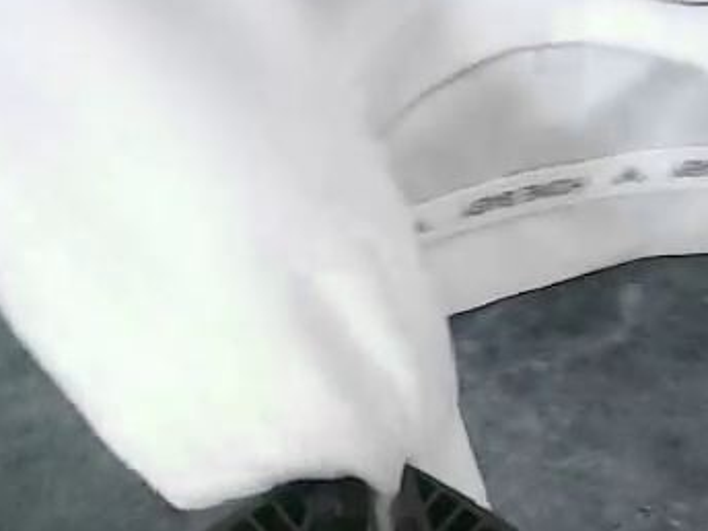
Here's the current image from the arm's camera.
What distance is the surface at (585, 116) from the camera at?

About 7.6 inches.

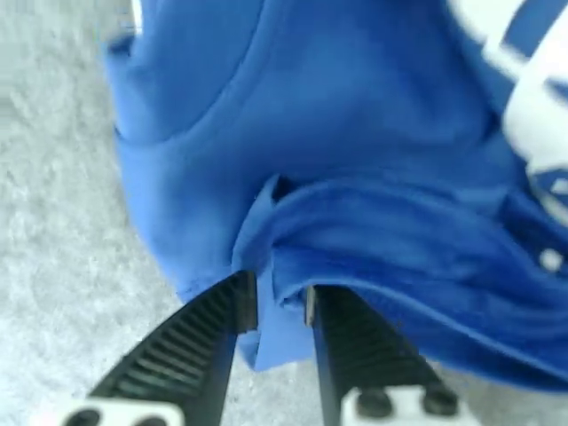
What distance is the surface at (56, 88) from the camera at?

About 4.6 inches.

